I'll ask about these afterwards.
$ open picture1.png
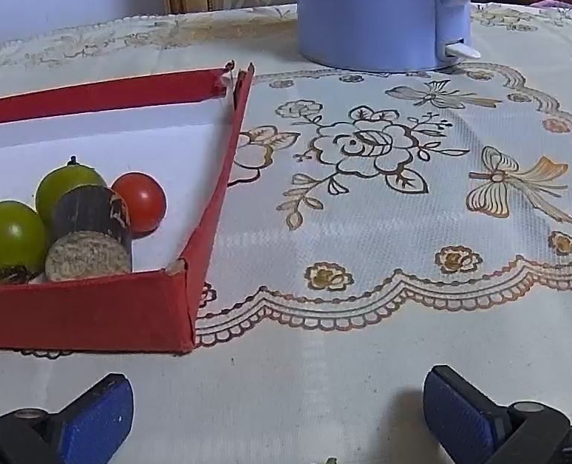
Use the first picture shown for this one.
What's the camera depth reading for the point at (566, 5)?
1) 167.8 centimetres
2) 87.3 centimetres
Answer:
2) 87.3 centimetres
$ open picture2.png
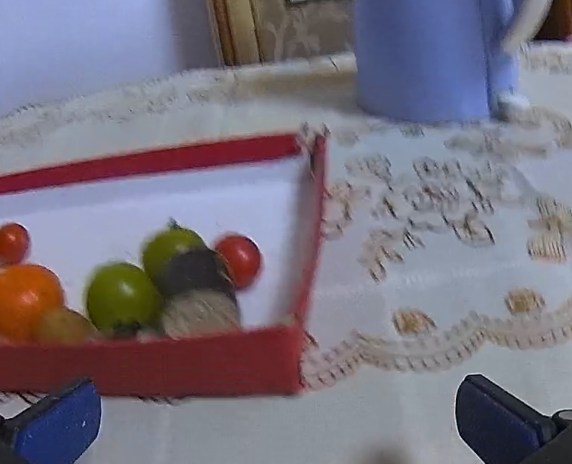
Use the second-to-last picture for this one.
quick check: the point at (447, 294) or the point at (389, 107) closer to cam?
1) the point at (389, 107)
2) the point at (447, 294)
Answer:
2) the point at (447, 294)
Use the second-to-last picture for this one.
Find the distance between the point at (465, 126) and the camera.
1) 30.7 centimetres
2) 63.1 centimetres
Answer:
1) 30.7 centimetres
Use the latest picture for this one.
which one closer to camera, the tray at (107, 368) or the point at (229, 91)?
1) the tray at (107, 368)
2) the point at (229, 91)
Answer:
1) the tray at (107, 368)
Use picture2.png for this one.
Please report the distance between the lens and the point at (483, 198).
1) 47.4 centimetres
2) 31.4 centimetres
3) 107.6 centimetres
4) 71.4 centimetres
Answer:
2) 31.4 centimetres
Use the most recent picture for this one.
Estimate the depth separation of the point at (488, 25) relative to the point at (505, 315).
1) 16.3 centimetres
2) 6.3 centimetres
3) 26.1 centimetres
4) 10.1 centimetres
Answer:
1) 16.3 centimetres
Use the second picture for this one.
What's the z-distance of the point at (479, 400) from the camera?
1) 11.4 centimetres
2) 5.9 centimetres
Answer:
1) 11.4 centimetres
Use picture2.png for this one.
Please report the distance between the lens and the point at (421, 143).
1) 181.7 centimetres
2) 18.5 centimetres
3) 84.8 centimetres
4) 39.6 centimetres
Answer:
4) 39.6 centimetres
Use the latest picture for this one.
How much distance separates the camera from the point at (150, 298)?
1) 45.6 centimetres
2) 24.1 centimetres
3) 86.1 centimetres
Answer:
2) 24.1 centimetres
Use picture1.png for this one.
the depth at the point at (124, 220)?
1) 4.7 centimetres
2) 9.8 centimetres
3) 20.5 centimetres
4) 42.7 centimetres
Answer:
3) 20.5 centimetres
